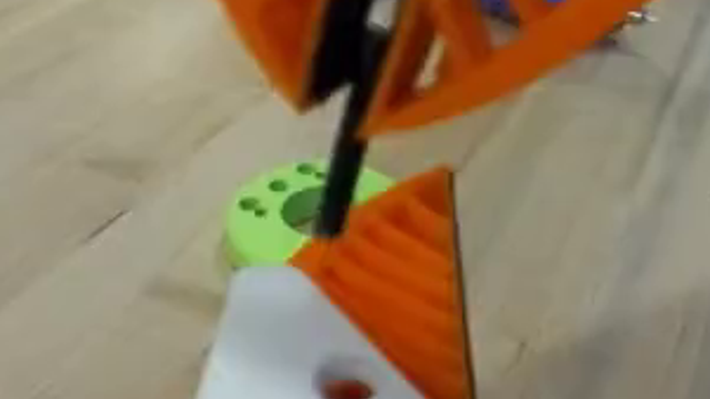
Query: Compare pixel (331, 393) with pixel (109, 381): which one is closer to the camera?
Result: pixel (331, 393)
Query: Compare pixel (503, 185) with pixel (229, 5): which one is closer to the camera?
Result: pixel (229, 5)
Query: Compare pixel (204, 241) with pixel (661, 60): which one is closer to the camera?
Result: pixel (204, 241)
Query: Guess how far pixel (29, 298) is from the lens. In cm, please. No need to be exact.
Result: 40 centimeters
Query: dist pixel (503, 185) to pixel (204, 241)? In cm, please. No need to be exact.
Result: 16 centimeters
